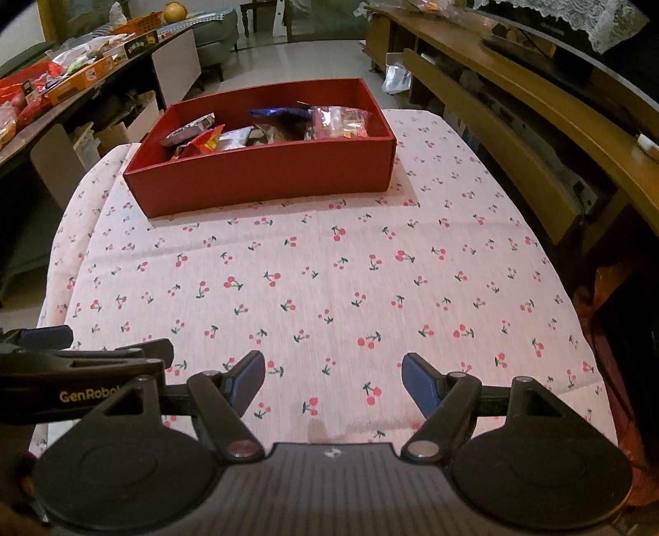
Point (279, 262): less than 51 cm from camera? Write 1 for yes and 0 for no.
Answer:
1
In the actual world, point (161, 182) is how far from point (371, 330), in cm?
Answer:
25.7 cm
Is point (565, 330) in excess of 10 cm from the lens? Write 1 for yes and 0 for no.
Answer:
1
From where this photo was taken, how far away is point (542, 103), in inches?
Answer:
10.3 in
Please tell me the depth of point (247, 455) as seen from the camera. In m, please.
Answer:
0.054 m
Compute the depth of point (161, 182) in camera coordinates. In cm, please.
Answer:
27.4 cm
